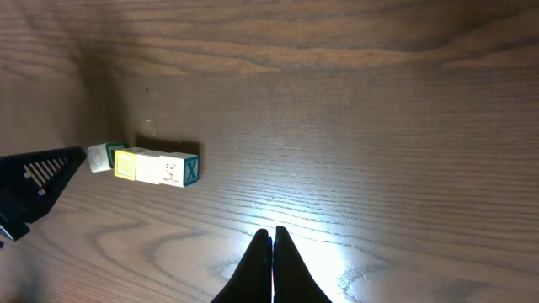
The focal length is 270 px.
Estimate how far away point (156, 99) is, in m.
0.315
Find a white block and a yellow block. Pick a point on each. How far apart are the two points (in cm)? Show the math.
White block: pixel (178, 167), depth ~ 28.0 cm
Yellow block: pixel (126, 158), depth ~ 29.9 cm
Offset in the image plane ~ 6.5 cm
Depth offset = 29.9 - 28.0 = 1.9 cm
Straight-line distance = sqrt(offset in the image plane**2 + depth offset**2) = sqrt(6.5**2 + 1.9**2) = 6.8 cm
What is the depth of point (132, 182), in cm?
34.0
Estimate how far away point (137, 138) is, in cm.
32.9
